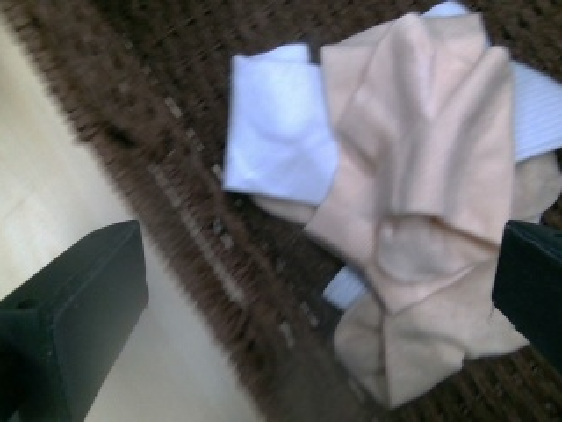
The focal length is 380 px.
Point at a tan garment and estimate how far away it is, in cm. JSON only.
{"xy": [425, 194], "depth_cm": 16.5}
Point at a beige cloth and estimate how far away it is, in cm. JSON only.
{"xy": [401, 350], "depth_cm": 19.5}
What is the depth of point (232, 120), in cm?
21.4
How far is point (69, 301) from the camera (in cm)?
6.3
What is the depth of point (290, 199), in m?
0.213
